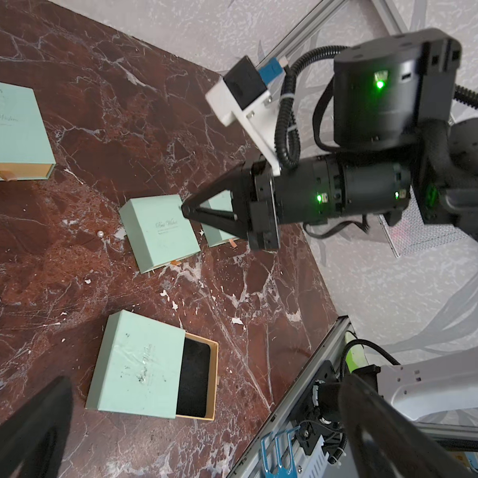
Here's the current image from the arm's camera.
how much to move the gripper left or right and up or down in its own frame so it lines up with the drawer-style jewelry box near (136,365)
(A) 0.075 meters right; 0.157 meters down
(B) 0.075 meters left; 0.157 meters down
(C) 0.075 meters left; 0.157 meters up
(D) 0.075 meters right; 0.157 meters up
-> B
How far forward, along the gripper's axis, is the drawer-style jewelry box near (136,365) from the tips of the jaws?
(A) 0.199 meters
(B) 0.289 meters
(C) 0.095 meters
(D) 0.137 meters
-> D
